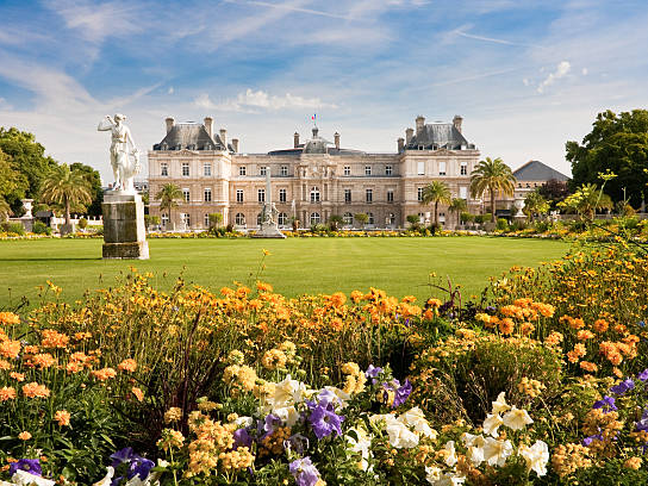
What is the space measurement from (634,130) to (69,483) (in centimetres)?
5542

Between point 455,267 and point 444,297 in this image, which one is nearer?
point 444,297

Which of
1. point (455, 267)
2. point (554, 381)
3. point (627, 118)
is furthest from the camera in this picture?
point (627, 118)

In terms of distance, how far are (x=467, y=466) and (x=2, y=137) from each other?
68.3 m

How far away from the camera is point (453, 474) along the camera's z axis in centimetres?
215

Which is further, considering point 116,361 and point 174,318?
point 174,318

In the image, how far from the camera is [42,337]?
3608mm

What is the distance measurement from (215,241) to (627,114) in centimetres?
4165

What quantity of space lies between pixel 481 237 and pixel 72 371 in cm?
3748

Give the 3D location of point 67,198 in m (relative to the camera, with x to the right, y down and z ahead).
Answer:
(-24.84, -4.32, 47.21)

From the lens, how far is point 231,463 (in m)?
1.91

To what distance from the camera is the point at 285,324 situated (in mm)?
4342

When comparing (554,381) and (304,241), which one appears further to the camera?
(304,241)

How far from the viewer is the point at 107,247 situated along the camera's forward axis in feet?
50.9

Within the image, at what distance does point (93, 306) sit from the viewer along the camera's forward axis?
4.55 meters

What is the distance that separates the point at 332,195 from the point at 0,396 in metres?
72.0

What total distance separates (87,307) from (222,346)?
5.92 ft

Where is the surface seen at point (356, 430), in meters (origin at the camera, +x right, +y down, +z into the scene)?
(0.15, 0.88, 2.30)

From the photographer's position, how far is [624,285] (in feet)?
19.9

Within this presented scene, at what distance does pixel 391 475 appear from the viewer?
2383 mm

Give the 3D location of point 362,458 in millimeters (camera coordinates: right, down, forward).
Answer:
(167, 931, 2136)

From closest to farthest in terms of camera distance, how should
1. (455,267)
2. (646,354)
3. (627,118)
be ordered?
(646,354)
(455,267)
(627,118)

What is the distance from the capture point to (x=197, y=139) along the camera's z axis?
71818mm
